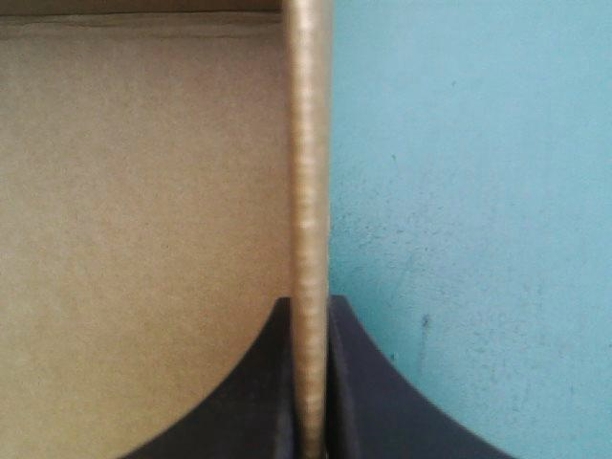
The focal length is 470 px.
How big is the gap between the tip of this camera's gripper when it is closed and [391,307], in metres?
0.286

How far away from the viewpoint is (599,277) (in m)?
0.373

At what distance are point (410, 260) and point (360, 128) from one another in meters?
0.134

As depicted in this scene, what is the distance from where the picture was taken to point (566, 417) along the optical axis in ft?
1.143

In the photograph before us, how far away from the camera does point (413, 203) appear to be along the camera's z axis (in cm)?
41.8

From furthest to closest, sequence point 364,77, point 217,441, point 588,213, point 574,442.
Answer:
point 364,77
point 588,213
point 574,442
point 217,441

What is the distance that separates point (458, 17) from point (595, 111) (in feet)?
0.498

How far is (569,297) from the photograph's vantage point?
1.221 ft

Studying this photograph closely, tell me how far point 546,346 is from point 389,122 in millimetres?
229

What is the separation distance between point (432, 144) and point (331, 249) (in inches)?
5.22

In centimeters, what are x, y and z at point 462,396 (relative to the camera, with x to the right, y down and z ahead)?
(12.1, 14.5, 36.5)

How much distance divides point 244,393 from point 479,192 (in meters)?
0.372

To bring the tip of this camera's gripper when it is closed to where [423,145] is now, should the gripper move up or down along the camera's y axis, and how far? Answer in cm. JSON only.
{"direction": "up", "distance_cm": 8.9}

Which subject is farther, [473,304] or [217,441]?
[473,304]

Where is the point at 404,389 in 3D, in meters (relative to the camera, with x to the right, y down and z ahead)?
(0.016, 0.030, 0.079)

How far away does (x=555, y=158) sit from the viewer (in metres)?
0.406

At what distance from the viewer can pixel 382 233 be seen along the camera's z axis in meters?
0.415

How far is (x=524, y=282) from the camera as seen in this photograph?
1.252 feet

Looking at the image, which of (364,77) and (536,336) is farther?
(364,77)

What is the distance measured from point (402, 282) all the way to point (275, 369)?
32.9 centimetres

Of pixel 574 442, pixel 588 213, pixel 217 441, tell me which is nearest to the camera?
pixel 217 441

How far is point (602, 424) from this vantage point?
1.125 ft

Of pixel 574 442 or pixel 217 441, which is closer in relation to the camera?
pixel 217 441

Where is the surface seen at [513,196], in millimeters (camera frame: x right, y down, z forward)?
(177, -9, 403)

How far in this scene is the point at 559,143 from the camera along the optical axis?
0.409 meters

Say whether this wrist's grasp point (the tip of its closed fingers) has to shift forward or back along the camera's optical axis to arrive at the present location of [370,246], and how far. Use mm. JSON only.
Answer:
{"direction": "forward", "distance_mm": 292}

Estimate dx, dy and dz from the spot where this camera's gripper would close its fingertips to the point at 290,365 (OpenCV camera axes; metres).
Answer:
(-0.004, -0.003, -0.037)
